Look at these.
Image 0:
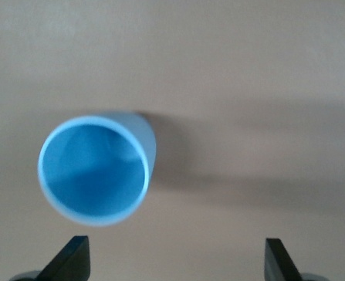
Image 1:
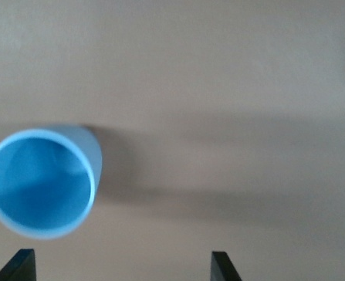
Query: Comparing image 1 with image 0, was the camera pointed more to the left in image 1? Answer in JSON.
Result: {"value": "no"}
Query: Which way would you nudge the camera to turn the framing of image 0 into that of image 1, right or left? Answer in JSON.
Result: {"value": "right"}
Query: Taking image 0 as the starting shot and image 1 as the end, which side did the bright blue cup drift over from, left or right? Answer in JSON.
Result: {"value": "right"}
